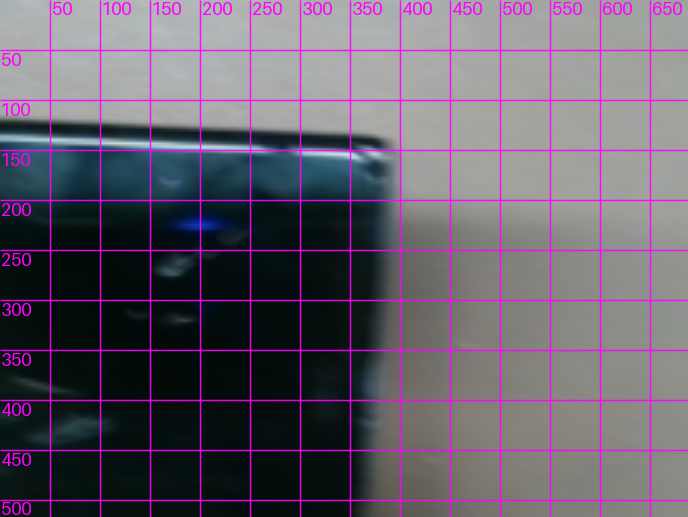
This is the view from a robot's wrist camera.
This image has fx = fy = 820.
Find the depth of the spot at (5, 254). roughly 12.0 cm
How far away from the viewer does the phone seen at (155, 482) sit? roughly 12.8 cm
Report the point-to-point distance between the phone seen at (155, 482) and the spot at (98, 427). roughly 1.3 cm
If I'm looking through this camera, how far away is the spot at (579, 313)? roughly 14.7 cm
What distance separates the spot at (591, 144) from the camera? roughly 14.3 cm
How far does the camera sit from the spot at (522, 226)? roughly 14.3 cm
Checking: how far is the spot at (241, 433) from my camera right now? roughly 12.9 cm
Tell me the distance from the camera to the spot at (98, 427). roughly 12.5 cm
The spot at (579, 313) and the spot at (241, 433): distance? roughly 6.2 cm
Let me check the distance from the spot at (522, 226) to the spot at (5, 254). roughly 8.5 cm
